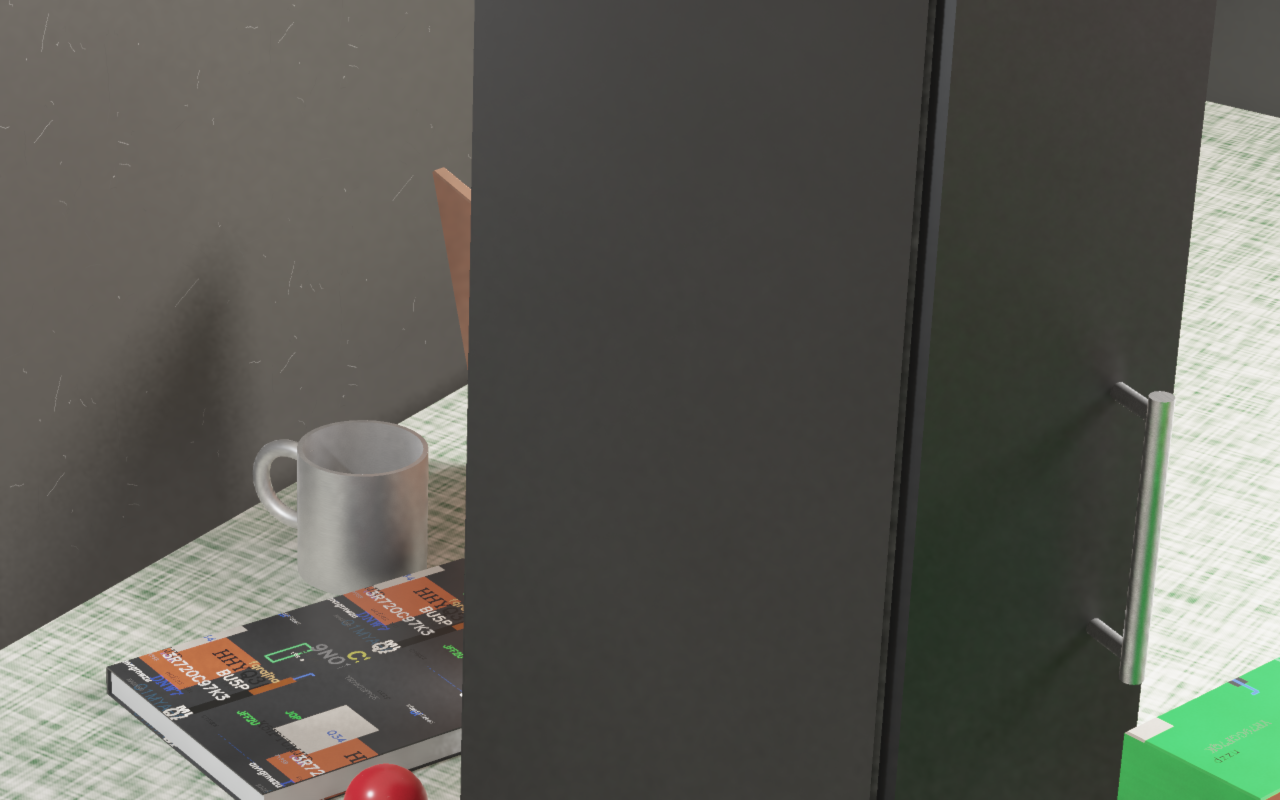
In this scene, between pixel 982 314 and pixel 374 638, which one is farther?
pixel 374 638

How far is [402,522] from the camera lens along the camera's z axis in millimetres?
2003

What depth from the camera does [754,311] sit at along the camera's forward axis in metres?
1.442

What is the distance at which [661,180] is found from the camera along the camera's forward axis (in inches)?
56.61

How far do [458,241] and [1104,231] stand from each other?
701mm

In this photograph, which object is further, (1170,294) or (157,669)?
(157,669)

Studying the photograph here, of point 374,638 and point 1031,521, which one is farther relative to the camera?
point 374,638

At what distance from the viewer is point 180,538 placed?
7.172 ft

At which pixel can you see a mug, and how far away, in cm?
(353, 502), 198.7 cm

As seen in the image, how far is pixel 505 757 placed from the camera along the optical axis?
1582mm

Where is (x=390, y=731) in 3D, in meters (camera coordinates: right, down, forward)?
(-0.130, 0.173, 1.841)

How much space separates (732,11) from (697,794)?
0.359 m

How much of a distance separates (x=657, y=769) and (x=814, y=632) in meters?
0.111

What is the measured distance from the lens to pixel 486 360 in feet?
4.945

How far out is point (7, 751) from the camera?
184.2 centimetres

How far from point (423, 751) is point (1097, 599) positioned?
1.523ft

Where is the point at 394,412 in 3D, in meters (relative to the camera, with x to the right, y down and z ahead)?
(-0.164, 0.008, 2.357)

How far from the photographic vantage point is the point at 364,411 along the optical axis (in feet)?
7.630
